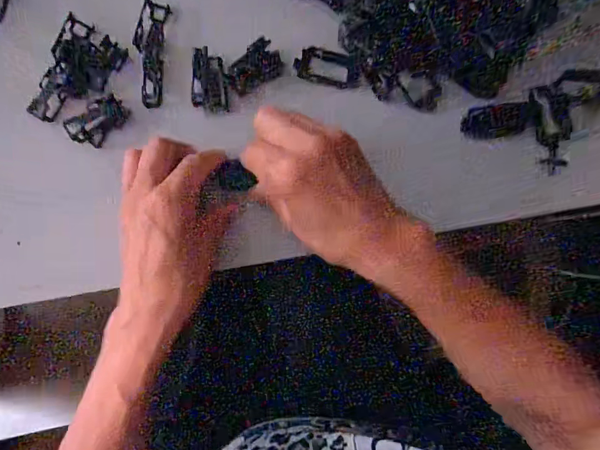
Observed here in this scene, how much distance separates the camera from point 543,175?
381 mm

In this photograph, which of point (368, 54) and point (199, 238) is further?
point (368, 54)

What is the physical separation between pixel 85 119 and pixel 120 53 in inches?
2.30

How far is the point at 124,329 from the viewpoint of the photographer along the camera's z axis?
260mm

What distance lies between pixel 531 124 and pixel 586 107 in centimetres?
4.3

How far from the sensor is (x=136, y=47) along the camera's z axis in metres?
0.328

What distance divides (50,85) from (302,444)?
360mm

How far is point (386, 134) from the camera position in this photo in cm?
36.4

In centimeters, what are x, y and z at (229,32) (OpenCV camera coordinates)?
(-5.7, -14.7, 33.5)

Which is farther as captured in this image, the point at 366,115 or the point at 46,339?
the point at 46,339

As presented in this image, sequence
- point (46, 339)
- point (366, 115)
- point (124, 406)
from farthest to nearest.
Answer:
point (46, 339) → point (366, 115) → point (124, 406)

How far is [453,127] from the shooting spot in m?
0.363

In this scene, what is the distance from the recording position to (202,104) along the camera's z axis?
1.079 ft

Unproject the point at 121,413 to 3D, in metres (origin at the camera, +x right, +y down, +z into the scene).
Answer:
(-0.118, 0.125, 0.254)

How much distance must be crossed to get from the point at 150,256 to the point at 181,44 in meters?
0.176

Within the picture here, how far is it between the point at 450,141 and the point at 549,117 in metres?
0.075

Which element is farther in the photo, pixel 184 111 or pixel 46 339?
pixel 46 339

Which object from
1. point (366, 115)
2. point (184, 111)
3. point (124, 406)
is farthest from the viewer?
point (366, 115)

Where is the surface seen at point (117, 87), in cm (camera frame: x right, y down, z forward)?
(-14.4, -10.7, 32.4)

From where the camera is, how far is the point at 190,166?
10.69 inches

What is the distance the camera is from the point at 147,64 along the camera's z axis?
0.328 meters

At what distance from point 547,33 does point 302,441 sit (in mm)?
379

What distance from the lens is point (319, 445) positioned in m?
0.352
